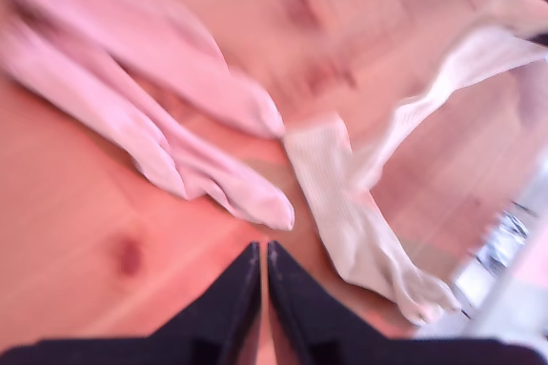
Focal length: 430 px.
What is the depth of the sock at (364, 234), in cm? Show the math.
Actual span ~ 20.5 cm
Edge pixels: (297, 130), (422, 324)
Span in the image = sqrt((422 - 297)**2 + (324 - 130)**2) = 231 px
Distance = focal length * actual span / span in the image = 430 * 20.5 / 231 = 38.2 cm
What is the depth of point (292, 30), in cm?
51.2
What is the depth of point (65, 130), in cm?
38.0
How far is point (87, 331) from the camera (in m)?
0.32
